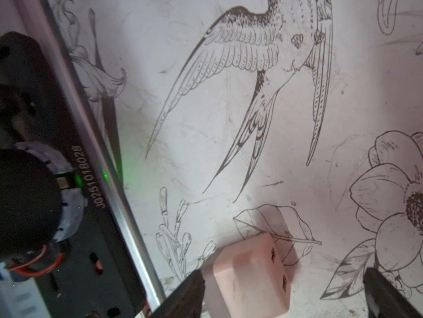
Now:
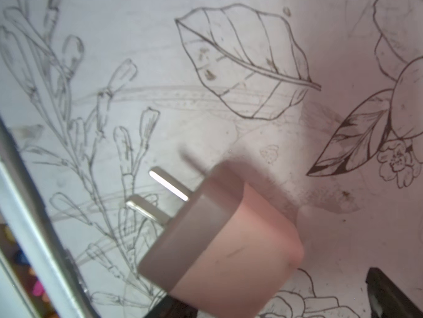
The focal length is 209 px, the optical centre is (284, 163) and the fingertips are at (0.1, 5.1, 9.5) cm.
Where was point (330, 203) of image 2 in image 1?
out of view
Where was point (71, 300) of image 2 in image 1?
out of view
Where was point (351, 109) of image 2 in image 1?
[345, 254]
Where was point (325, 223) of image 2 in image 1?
out of view
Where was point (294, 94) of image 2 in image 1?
[304, 248]
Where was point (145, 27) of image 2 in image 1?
[218, 223]
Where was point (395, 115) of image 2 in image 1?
[380, 255]
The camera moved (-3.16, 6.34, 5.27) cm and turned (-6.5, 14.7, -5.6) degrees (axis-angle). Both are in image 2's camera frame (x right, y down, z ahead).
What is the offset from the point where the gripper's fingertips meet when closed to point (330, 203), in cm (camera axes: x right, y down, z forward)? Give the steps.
Same point in image 1: out of view, so can't triangulate
Depth by eye ≈ 10.1 cm
Right of the camera = (x − centre x) × depth / focal length = (330 − 284) × 10.1 / 209 = 2.2 cm
Down from the camera = (y − centre y) × depth / focal length = (203 − 163) × 10.1 / 209 = 1.9 cm
From the fingertips = (right, down, depth) − fingertips = (2.2, 1.9, 10.1) − (0.1, 5.1, 9.5) = (2.1, -3.2, 0.6) cm
Is that point where the fingertips would close? no
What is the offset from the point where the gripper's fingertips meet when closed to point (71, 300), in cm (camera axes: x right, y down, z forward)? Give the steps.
Same point in image 1: out of view, so can't triangulate
Depth by eye ≈ 9.2 cm
Right of the camera ≈ -9.4 cm
Down from the camera ≈ 5.6 cm
From the fingertips = (right, down, depth) − fingertips = (-9.4, 5.6, 9.2) − (0.1, 5.1, 9.5) = (-9.5, 0.5, -0.3) cm
Is that point where the fingertips would close? no
